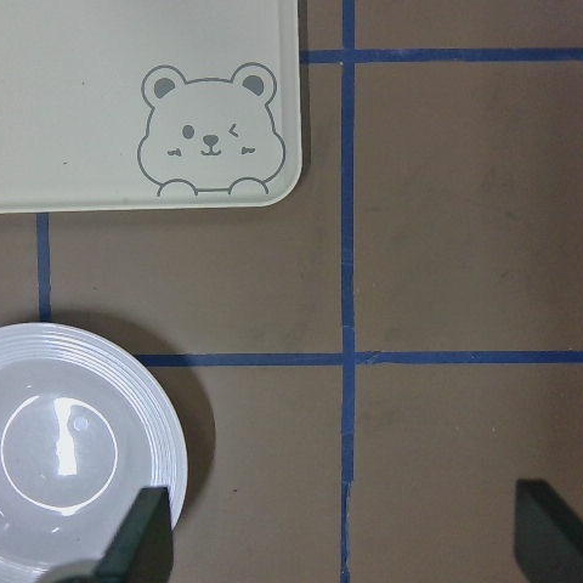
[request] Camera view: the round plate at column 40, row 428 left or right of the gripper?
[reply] left
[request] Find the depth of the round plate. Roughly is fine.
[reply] 457 mm
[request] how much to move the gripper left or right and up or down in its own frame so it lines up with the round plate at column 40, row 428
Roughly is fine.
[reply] 221 mm left and 85 mm down
